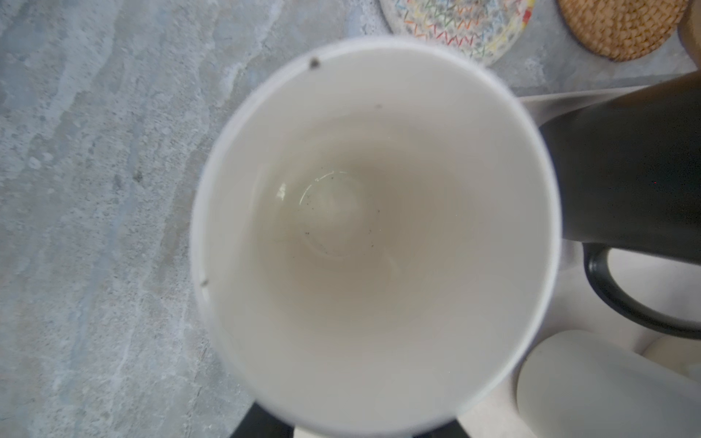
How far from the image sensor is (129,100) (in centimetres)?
13.7

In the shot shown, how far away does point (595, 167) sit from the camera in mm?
122

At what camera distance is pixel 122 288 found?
147 millimetres

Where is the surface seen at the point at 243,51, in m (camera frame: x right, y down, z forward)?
(-0.058, -0.093, 0.141)

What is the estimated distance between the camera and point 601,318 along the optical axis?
0.629ft

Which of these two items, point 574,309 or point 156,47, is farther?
point 574,309

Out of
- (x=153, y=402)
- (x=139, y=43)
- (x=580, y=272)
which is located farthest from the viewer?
(x=580, y=272)

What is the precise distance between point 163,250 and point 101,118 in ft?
0.25

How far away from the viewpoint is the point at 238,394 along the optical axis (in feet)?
0.54

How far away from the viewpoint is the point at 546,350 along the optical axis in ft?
0.57

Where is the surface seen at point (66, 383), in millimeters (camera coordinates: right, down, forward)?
(-169, 90, 149)

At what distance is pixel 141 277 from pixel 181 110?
0.10 metres

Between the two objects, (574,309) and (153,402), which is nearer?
(153,402)

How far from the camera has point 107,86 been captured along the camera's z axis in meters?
0.14

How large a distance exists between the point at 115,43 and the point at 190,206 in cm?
8.9

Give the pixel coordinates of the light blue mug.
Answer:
(371, 234)

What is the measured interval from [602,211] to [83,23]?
285mm

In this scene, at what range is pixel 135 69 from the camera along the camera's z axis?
0.14m
